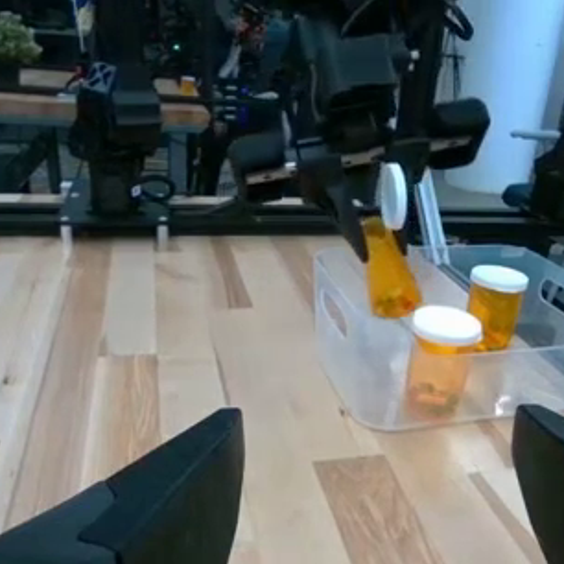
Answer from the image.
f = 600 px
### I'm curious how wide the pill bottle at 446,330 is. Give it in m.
0.037

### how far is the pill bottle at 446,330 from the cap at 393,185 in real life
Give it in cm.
10.9

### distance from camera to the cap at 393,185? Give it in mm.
413

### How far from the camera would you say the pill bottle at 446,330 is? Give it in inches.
15.2

